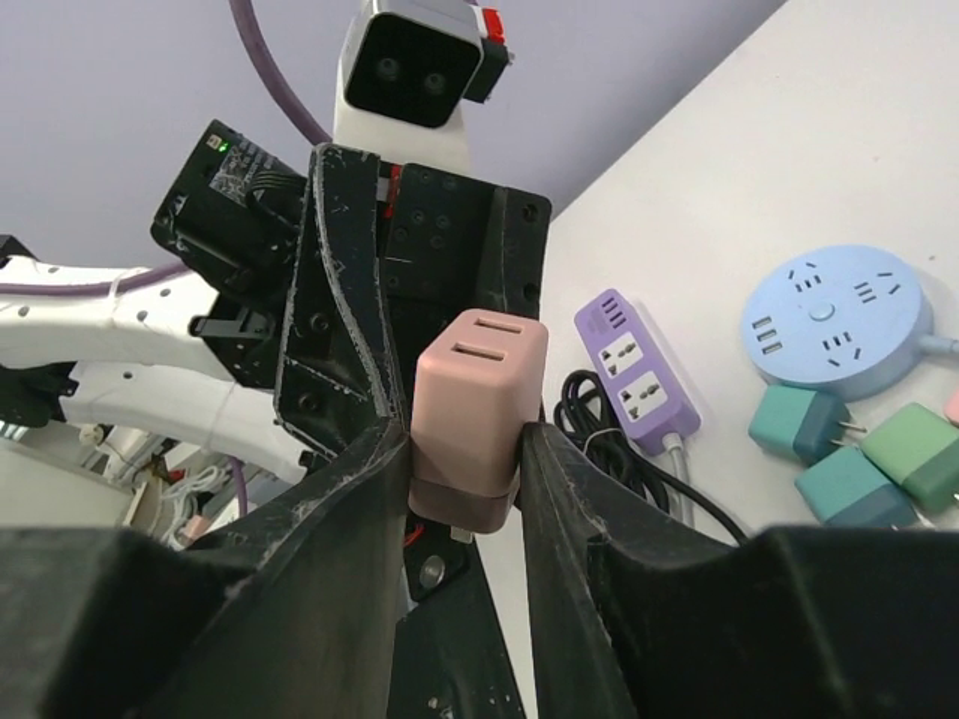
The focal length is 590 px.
**Does the round blue socket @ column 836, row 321 need a smaller clear spot on the shelf than the pink USB plug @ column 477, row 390 before the robot sets it down?**
No.

**To get the pink USB plug sharp after focusing on the round blue socket, would the focus have to move farther out?**
No.

**For someone standing behind the camera and facing the same way, is the round blue socket to their left or right of the pink USB plug?**
Right.

**From the viewpoint of someone standing in front of the camera but facing away from the lens, on which side, right or left, does the round blue socket sit relative to the pink USB plug?**
Right.

**In a depth map coloured red for near and blue for far, would the pink USB plug be bluer than the round blue socket?**
No.

